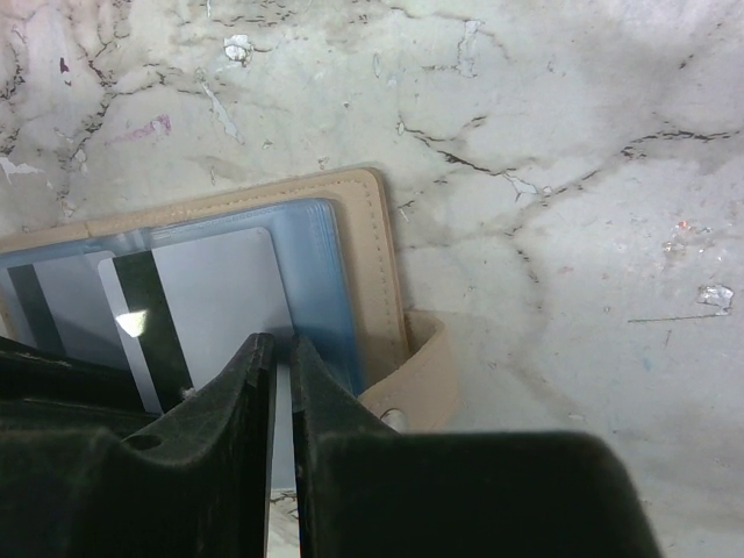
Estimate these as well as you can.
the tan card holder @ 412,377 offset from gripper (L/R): Right 3.4 centimetres.
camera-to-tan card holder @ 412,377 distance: 13.1 centimetres.
